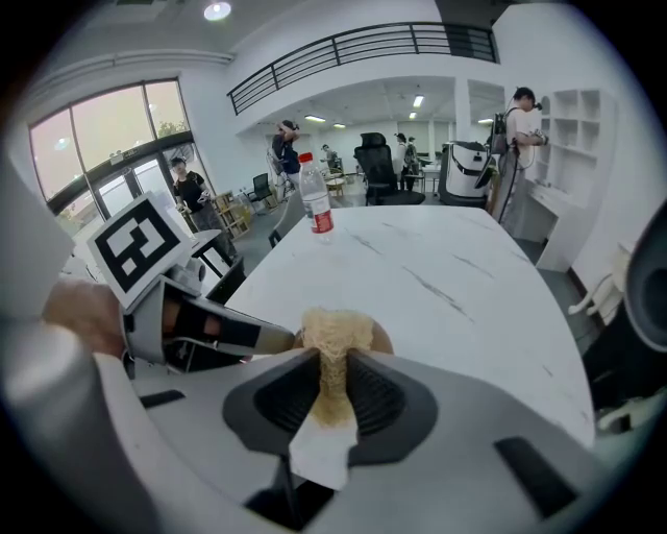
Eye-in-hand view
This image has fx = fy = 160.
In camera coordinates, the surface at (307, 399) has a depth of 8.5 cm.
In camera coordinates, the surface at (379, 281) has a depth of 28.4 cm.
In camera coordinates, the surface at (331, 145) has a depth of 446.1 cm.
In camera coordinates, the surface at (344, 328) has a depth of 10.4 cm.
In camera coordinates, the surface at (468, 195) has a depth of 182.4 cm.
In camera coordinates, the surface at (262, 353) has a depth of 12.3 cm.
